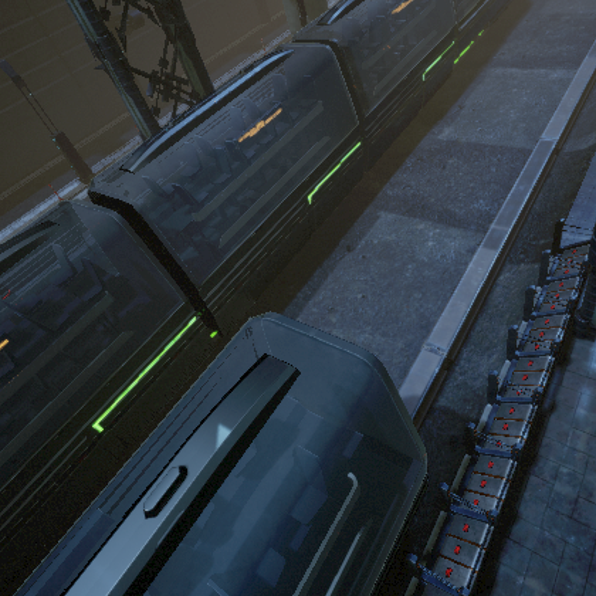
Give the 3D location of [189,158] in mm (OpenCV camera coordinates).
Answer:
(-2958, -3915, 12634)

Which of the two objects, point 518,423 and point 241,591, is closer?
point 241,591

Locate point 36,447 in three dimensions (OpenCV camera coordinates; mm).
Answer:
(-5117, 2911, 9707)

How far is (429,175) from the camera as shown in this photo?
56.3 ft

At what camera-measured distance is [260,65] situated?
12345 mm

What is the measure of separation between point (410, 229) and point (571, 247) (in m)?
5.46

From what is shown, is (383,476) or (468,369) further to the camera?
(468,369)

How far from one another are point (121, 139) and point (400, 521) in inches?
932

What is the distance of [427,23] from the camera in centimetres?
1882

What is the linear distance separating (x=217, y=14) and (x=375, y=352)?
91.3 feet

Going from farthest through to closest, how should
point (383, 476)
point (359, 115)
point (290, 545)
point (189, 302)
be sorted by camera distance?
point (359, 115)
point (189, 302)
point (383, 476)
point (290, 545)

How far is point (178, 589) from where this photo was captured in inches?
239

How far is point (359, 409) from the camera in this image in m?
7.02

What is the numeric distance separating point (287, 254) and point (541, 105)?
13.4m

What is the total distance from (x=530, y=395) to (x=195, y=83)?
14.1 metres

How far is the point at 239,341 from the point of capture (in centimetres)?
1433

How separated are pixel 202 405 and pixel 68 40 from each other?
840 inches

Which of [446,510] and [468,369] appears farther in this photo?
[468,369]

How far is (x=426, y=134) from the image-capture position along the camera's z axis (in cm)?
1910

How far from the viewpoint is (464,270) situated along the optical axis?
12672 millimetres

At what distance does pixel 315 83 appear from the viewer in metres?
14.5

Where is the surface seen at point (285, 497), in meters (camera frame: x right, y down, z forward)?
(-0.12, 2.50, 5.99)

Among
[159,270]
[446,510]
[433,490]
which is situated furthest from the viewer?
[159,270]
